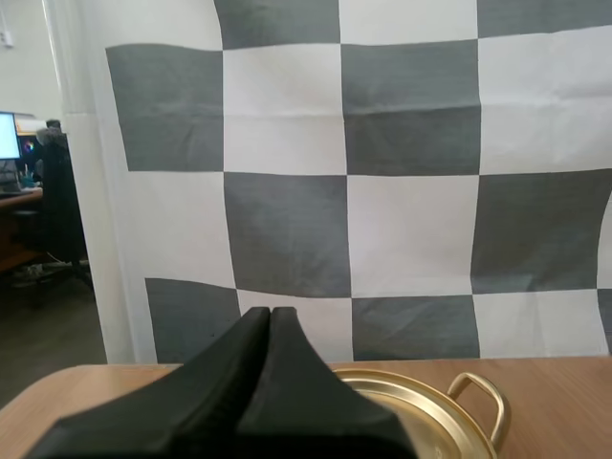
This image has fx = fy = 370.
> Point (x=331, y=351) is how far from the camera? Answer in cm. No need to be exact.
~48 cm.
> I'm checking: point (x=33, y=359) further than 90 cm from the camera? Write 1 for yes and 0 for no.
1
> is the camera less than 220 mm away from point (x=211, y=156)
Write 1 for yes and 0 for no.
0
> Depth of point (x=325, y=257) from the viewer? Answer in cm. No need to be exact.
~47 cm.
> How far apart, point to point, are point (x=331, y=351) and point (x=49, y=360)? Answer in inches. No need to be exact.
~79 in.
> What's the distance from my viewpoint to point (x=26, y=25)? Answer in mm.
~3349 mm.
